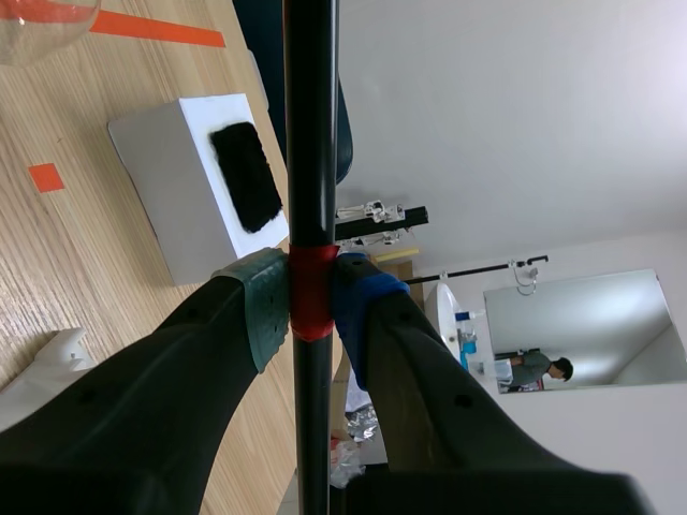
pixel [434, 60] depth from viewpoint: 4.9 ft.
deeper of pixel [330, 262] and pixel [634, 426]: Pixel [634, 426].
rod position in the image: [309, 161]
